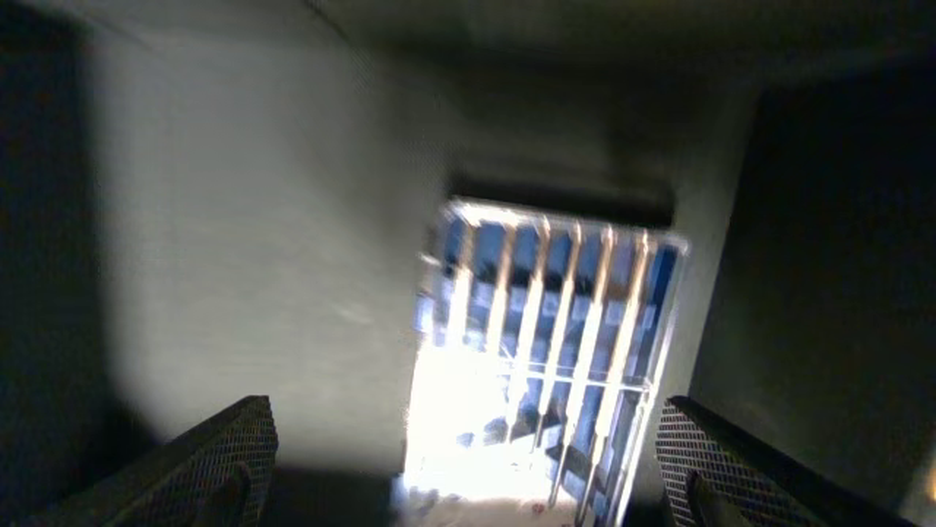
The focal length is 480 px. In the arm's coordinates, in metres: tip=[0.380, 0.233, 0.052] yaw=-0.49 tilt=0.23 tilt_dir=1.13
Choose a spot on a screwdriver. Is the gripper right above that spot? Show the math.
Screwdriver: at (593, 321)
Where the gripper would land: (466, 334)
Gap right in the image: about 0.040 m
Gap up in the image: about 0.006 m
Image right, in the arm's axes = (cos(yaw), sin(yaw)) = (cos(-0.49), sin(-0.49)) = (0.882, -0.471)
Image up, in the arm's axes = (-sin(yaw), cos(yaw)) = (0.471, 0.882)
Move = gap right * image right + gap up * image up = 0.040 * (0.882, -0.471) + 0.006 * (0.471, 0.882) = (0.038, -0.014) m
Goal = tip + move = (0.380, 0.233) + (0.038, -0.014) = (0.418, 0.219) m
Length of the move = sqrt(0.038^2 + (-0.014)^2) = 0.040 m
Lined up (within 0.02 m)? 0.040 >= 0.02, so no
